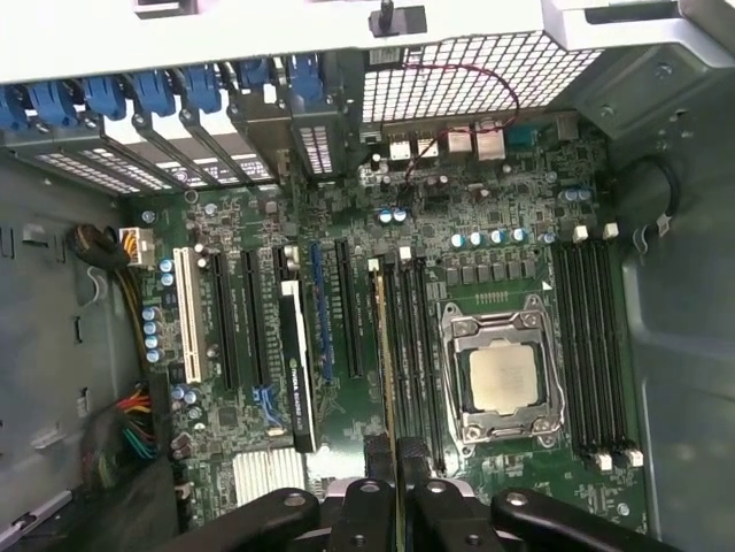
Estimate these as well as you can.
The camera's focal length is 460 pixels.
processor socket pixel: [502, 374]
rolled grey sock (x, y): not found
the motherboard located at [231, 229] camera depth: 30.0 centimeters
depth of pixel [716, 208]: 22.6 centimeters
